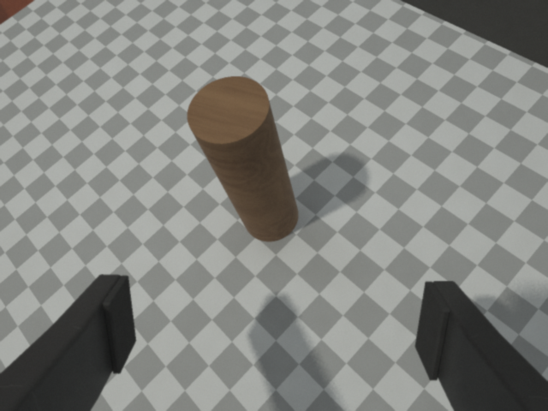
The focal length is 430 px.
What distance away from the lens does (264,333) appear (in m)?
0.191

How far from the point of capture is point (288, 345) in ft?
0.614

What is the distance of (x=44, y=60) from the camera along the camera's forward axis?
0.988 feet

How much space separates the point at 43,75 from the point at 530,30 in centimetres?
30.9

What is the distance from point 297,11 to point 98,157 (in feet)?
0.517

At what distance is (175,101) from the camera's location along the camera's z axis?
263 millimetres

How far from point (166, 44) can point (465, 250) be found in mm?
224

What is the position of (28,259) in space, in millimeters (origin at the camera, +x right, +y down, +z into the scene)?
(-131, 29, 229)

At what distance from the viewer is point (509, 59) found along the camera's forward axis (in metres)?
0.236

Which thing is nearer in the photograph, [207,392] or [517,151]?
[207,392]

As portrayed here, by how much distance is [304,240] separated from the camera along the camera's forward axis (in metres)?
0.208

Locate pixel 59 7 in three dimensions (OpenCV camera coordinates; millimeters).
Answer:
(-164, -151, 326)

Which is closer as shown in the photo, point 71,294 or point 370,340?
point 370,340

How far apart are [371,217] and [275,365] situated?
0.268ft

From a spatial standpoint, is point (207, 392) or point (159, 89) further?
point (159, 89)

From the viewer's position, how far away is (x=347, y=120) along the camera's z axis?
9.27 inches

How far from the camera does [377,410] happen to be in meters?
0.170

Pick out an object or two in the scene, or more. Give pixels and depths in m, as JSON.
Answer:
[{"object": "cylinder", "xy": [246, 154], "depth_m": 0.143}]
